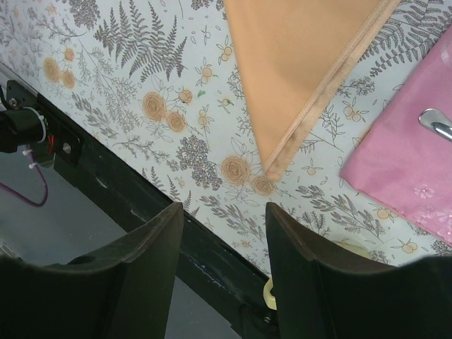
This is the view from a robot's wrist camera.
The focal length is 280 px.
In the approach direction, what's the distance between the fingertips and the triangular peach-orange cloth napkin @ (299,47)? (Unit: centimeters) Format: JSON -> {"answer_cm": 20.1}
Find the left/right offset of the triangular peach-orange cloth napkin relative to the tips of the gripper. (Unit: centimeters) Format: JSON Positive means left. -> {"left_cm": -7.6}
